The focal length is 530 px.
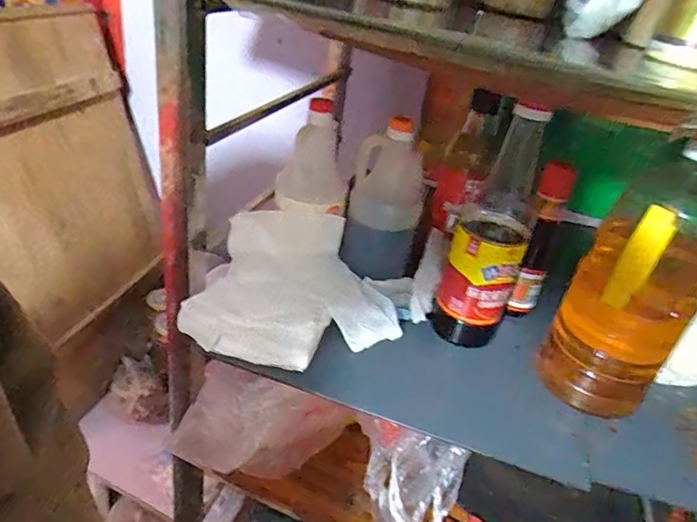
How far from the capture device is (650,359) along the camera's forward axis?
0.487 meters

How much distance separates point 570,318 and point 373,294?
0.699 ft

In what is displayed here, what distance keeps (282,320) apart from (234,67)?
66.8 cm

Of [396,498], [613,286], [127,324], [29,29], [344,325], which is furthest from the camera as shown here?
[127,324]

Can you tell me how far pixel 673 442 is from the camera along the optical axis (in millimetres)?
507

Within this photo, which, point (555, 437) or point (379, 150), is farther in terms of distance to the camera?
point (379, 150)

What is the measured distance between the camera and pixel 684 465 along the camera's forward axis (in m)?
0.481

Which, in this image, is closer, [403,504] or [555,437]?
[555,437]

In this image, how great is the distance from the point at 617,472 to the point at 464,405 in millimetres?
146

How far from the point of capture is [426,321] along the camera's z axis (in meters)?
0.605

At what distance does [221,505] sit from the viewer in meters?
0.832

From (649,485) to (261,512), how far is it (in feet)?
1.893

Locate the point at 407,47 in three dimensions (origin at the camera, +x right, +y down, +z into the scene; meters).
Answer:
(0.040, -0.145, 0.359)

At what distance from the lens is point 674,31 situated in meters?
0.420

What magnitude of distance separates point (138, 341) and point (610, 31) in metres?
0.905

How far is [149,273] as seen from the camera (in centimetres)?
103.6

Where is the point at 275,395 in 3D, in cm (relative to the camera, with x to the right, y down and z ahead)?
(-8.1, 14.9, 58.5)

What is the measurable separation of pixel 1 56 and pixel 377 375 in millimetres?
770

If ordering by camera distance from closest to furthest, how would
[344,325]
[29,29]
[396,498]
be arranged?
[344,325] → [396,498] → [29,29]

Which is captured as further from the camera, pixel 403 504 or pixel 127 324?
pixel 127 324

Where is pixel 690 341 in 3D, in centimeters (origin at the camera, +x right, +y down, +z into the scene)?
(37.9, 8.9, 58.5)

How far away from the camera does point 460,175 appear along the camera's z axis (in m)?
0.621

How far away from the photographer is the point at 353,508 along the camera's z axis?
77.6 centimetres
